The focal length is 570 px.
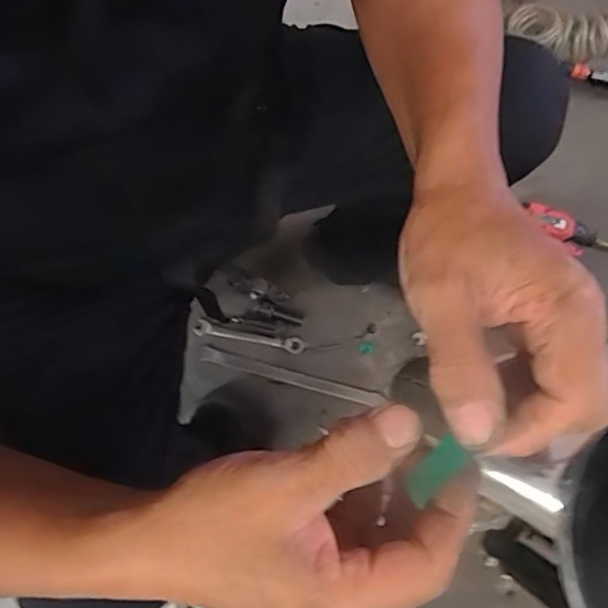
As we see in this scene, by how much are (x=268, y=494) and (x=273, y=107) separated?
1.078ft

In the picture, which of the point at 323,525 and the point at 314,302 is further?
the point at 314,302

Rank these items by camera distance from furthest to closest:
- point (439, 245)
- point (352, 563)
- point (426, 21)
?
point (426, 21) → point (439, 245) → point (352, 563)

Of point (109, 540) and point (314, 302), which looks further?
point (314, 302)

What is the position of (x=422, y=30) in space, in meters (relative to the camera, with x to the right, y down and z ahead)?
(0.068, -0.158, 0.327)

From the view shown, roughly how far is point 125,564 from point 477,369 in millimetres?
162

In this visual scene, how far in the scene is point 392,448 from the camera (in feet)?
0.748

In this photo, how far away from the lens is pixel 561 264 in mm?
227

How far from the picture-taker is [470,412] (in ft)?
0.744

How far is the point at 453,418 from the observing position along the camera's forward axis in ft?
0.762

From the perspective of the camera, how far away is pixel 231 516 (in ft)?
0.720

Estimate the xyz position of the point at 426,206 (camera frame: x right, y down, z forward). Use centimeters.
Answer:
(5.6, -4.5, 25.9)

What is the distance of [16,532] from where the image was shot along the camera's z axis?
0.830ft

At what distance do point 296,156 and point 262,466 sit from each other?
36.7cm

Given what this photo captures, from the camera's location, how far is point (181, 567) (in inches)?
8.74

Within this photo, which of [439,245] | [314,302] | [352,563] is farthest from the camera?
[314,302]

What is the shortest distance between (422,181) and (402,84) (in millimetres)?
99

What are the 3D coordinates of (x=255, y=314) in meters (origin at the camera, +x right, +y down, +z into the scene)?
(-0.075, 0.016, 0.882)

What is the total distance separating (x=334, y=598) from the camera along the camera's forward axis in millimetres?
212

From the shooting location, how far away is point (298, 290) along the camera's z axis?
0.903 meters

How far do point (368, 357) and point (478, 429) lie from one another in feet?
2.152

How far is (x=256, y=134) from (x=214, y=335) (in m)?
0.486

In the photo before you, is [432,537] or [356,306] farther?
[356,306]
